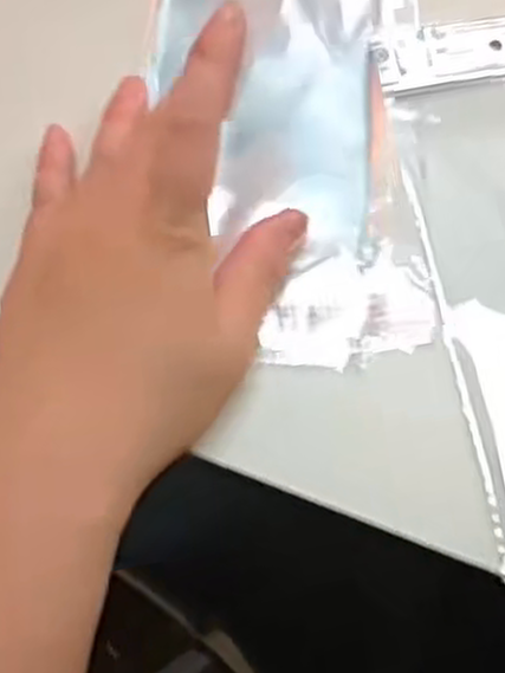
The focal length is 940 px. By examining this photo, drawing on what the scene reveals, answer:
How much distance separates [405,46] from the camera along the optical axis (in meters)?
0.366

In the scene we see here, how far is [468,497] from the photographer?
323 mm

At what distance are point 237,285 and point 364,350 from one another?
2.02 inches

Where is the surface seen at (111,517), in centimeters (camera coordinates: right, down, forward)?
(-4.1, 5.3, 30.4)

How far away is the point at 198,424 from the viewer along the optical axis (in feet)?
1.046

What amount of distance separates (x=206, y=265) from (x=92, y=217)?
0.145ft

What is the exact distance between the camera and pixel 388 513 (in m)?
0.323

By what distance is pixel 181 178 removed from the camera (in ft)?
0.999

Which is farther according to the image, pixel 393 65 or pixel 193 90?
pixel 393 65

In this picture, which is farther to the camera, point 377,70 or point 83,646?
point 377,70

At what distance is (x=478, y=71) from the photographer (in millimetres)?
362

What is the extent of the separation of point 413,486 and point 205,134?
13.7 cm

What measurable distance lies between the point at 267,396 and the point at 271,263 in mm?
46

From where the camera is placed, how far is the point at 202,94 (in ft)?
0.987

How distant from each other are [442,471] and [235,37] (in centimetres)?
16.2

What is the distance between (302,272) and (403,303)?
39 mm

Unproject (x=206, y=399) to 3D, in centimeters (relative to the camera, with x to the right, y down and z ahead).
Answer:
(-1.4, 1.9, 31.7)

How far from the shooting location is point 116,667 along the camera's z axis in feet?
2.886

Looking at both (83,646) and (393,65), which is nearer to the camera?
(83,646)

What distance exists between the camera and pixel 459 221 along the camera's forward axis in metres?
0.347

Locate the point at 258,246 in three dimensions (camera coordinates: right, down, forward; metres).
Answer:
(0.002, -0.032, 0.332)
